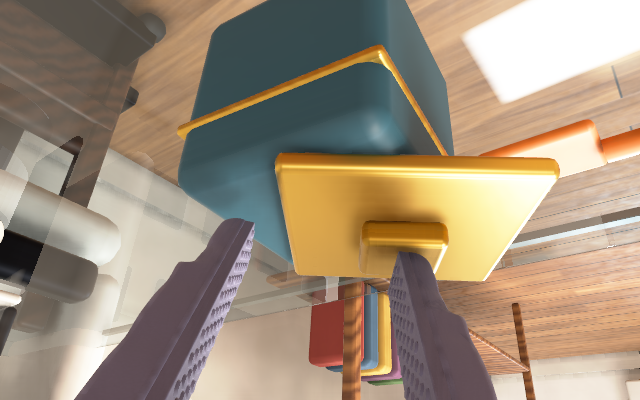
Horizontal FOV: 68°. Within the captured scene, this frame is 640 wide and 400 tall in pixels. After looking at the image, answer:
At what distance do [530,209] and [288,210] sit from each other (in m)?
0.08

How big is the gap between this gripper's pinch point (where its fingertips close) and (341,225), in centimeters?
1.4

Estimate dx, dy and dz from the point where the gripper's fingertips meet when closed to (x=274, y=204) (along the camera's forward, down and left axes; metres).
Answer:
(0.009, -0.019, 0.018)

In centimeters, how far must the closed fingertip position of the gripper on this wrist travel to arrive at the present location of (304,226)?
1.4

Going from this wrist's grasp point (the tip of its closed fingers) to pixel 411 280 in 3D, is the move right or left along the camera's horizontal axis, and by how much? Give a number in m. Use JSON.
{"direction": "right", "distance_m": 0.027}

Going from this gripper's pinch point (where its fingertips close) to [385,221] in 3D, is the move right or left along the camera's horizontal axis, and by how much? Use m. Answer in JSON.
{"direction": "right", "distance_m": 0.022}

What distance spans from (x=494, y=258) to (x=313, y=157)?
91 millimetres

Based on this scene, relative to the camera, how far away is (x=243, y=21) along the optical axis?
20.0 cm

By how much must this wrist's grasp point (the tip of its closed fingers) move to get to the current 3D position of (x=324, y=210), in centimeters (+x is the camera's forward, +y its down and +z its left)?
(-0.5, -1.7, -0.1)

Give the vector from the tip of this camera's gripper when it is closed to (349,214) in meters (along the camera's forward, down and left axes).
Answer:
(-0.003, -0.015, -0.009)

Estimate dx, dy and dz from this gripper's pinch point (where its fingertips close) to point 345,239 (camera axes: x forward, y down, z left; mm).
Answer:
(14, -5, -9)

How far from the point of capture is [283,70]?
0.17m

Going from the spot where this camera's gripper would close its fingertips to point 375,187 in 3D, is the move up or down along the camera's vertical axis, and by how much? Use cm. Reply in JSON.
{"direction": "up", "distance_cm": 2.4}

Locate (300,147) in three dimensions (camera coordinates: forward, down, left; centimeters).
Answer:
(14.8, -1.6, 0.6)

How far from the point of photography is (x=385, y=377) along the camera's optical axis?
4.980 ft

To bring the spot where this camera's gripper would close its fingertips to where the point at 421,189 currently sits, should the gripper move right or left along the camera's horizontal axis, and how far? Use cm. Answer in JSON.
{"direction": "right", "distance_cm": 3.1}

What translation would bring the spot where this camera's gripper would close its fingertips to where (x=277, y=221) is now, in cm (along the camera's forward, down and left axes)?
(2.1, -1.2, 1.8)

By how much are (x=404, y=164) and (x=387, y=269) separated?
5.1cm

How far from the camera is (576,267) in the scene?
223.6cm

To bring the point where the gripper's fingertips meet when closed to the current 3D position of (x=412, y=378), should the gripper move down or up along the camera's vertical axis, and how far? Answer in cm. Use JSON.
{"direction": "down", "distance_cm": 2.3}
